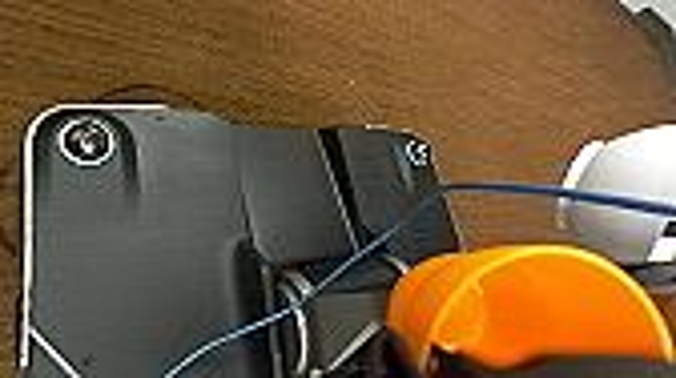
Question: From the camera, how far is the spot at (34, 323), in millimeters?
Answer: Approximately 337 mm.

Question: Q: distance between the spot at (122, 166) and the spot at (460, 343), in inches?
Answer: approx 16.0 in

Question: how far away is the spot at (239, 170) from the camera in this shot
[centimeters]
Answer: About 54.6 cm from the camera.

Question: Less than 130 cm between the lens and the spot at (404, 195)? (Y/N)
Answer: Y.

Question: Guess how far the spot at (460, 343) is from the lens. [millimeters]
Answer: The spot at (460, 343) sits about 183 mm away.

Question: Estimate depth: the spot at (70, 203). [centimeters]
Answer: Somewhere near 38.5 cm.

